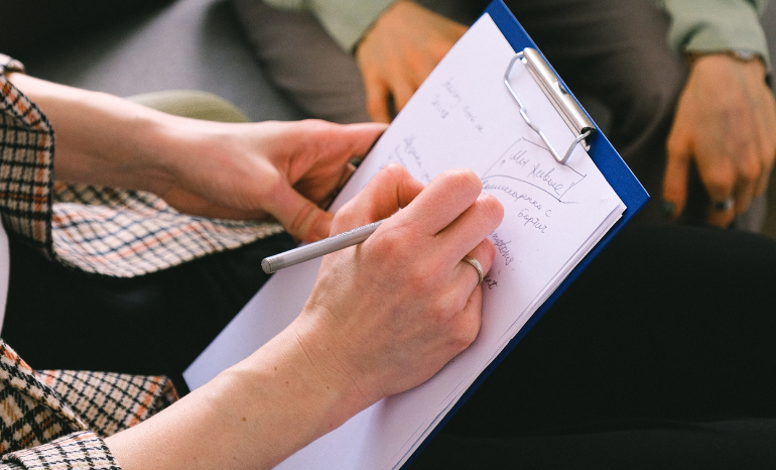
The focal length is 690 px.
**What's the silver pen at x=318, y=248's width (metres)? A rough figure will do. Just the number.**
0.01

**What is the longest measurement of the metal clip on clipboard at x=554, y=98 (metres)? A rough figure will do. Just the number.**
0.09

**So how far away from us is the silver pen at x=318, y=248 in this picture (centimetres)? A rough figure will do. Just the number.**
52

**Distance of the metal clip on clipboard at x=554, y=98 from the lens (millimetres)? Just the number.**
532

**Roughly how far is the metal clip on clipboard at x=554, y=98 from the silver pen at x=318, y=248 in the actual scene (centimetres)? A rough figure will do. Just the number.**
22

